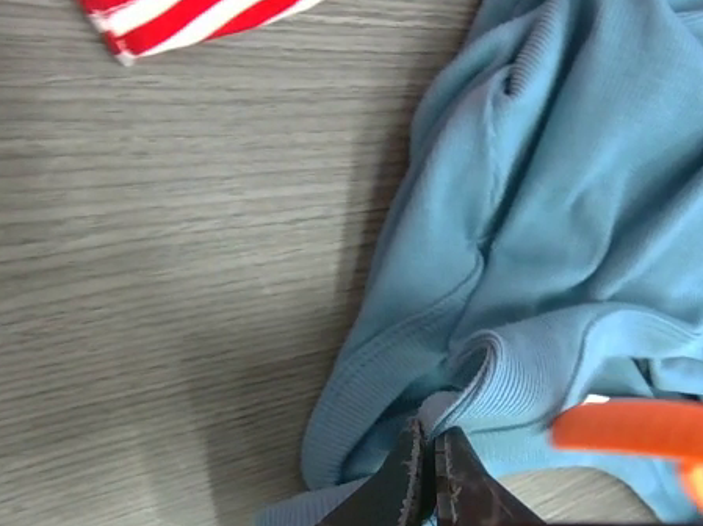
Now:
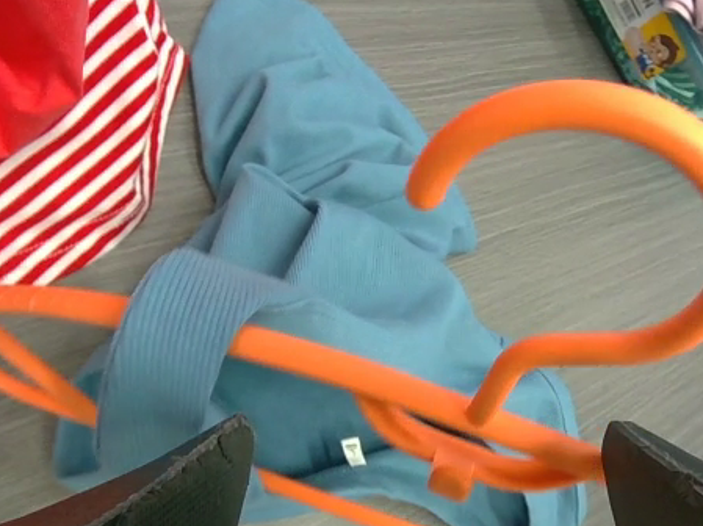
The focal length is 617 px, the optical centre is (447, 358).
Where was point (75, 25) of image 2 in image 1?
out of view
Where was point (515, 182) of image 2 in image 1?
out of view
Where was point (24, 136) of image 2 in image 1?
out of view
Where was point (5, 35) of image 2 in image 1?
out of view
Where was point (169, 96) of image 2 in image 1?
out of view
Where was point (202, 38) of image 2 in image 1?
out of view
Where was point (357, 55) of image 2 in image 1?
out of view
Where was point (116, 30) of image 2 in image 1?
out of view
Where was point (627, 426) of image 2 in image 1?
on the gripper
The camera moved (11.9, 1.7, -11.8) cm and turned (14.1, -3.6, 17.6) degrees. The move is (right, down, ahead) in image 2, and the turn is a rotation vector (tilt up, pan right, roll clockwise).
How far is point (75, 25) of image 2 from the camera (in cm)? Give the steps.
Same point in image 1: out of view, so can't triangulate
Depth ≈ 18.1 cm
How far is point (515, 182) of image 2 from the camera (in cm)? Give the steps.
Same point in image 1: out of view, so can't triangulate
Depth ≈ 46.0 cm
